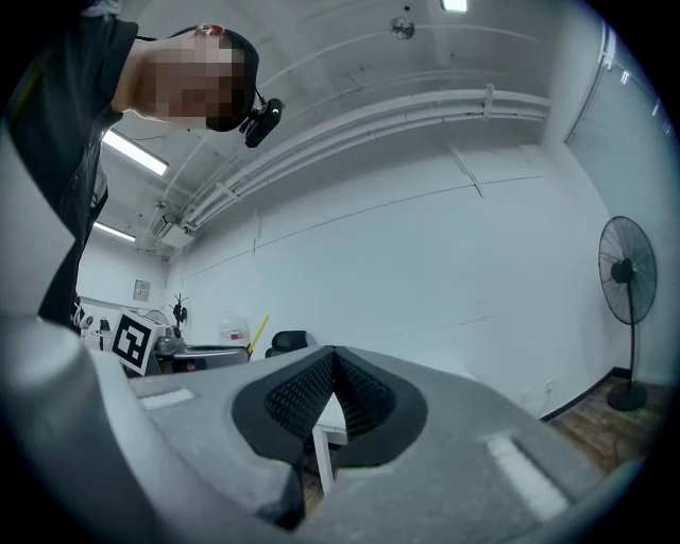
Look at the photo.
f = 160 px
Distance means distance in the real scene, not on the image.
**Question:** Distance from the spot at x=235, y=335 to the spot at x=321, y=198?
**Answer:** ~1.79 m

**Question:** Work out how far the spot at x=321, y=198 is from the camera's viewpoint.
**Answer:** ~1.71 m

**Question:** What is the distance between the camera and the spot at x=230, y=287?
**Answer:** ~1.95 m

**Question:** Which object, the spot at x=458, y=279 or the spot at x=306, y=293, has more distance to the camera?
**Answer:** the spot at x=306, y=293

